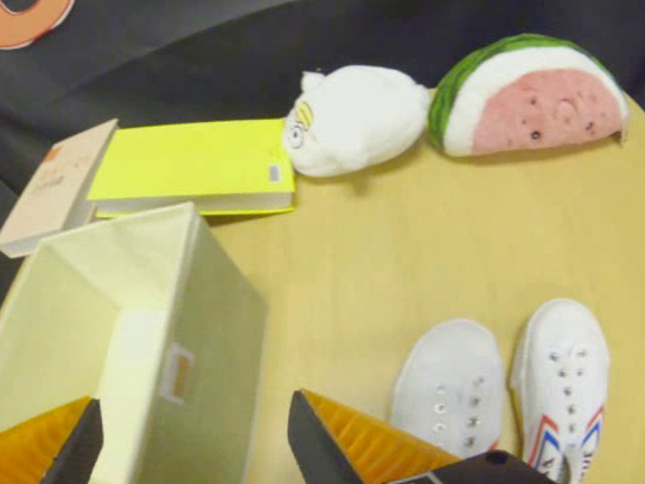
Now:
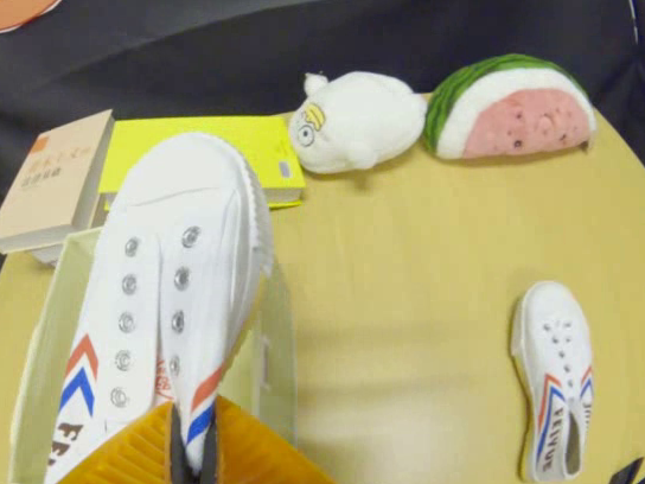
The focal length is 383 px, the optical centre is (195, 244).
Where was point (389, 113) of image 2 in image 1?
[384, 108]
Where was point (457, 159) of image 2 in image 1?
[467, 156]
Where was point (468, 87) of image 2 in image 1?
[472, 72]
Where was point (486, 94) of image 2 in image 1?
[493, 79]
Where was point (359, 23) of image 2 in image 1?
[366, 15]
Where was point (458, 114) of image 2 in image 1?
[462, 104]
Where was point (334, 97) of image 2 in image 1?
[324, 94]
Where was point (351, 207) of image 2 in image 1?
[346, 212]
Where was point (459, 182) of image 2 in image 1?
[470, 182]
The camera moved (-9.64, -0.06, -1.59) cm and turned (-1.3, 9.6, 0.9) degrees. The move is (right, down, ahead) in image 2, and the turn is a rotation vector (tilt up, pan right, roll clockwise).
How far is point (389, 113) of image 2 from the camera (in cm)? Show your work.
Match in image 1: (384, 108)
Lens distortion: too large to triangulate
Depth by eye ≈ 40.5 cm
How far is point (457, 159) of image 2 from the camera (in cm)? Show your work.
Match in image 1: (467, 156)
Lens distortion: too large to triangulate
Depth by eye ≈ 42.8 cm
